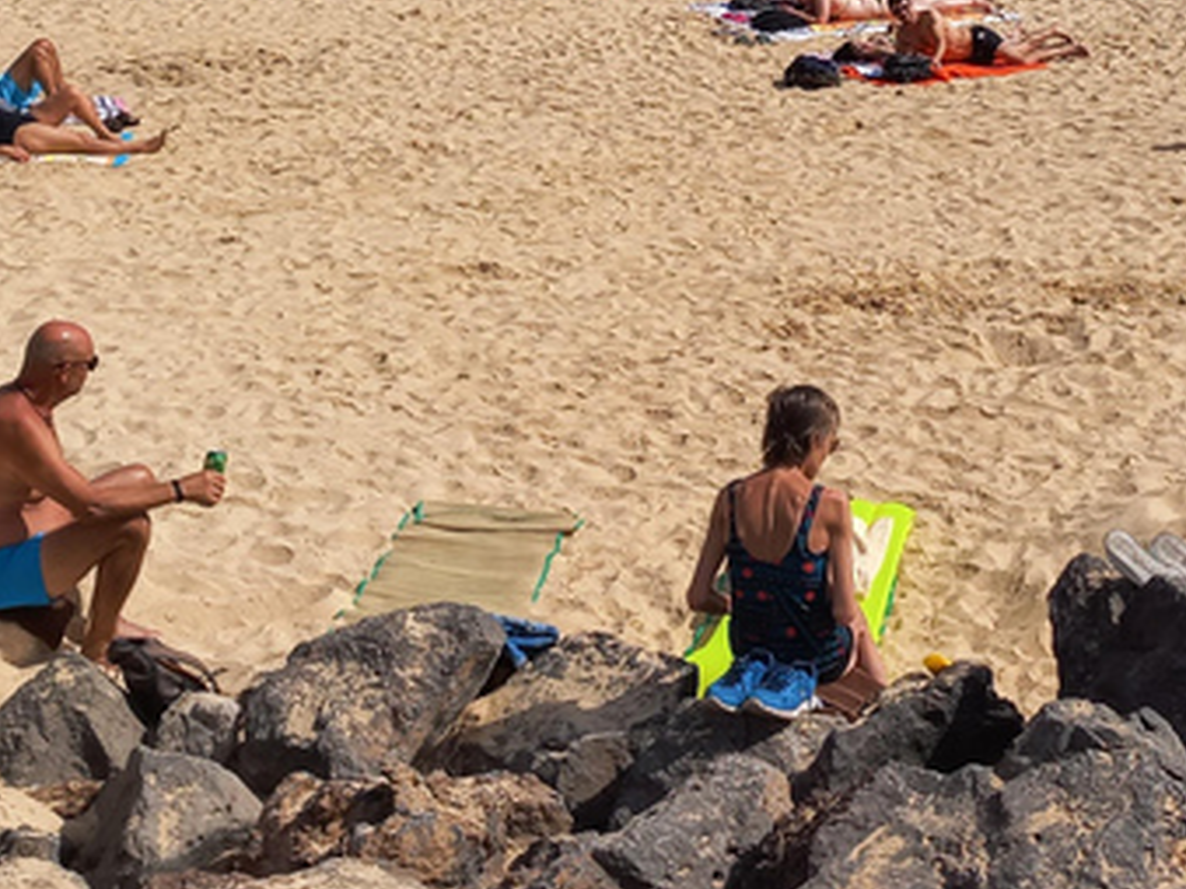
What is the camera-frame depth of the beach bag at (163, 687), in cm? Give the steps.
Edges: (115, 638), (160, 722)
Actual size across the view ≈ 27.6 cm
Size in the image = √((160 - 115)² + (722 - 638)²) = 95 px
Focal length ≈ 2170 px
Distance from the camera = focal length · actual size / size in the image = 2170 · 27.6 / 95 = 630.4 cm
